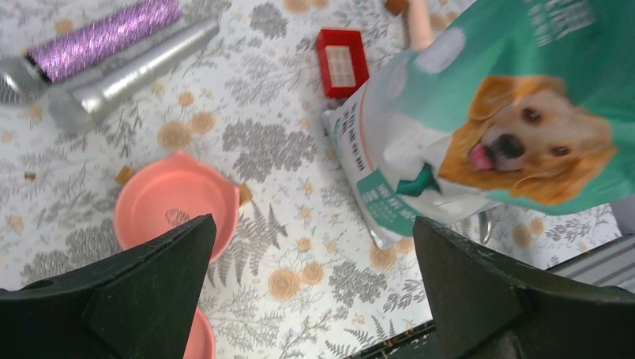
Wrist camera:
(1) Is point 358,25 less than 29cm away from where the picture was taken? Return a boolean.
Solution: False
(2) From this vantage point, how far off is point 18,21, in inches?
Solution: 16.4in
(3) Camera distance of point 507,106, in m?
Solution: 0.257m
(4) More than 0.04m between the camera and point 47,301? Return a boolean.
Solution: True
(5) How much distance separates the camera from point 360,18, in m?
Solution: 0.569m
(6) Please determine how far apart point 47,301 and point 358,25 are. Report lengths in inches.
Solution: 23.2in
